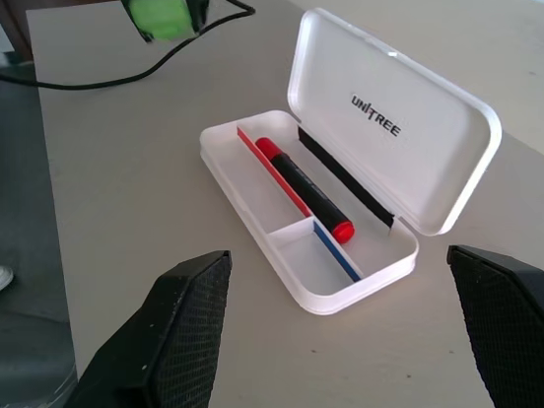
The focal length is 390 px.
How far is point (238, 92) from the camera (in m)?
0.406
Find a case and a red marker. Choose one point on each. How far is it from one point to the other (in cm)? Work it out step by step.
Case: pixel (415, 139), depth ≈ 24.3 cm
Red marker: pixel (333, 220), depth ≈ 25.8 cm
Offset across the image ≈ 7.1 cm
Depth offset = 25.8 - 24.3 = 1.5 cm
Total distance = sqrt(offset across the image^2 + depth offset^2) = sqrt(7.1^2 + 1.5^2) = 7.3 cm
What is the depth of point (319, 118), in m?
0.325
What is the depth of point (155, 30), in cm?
25.3
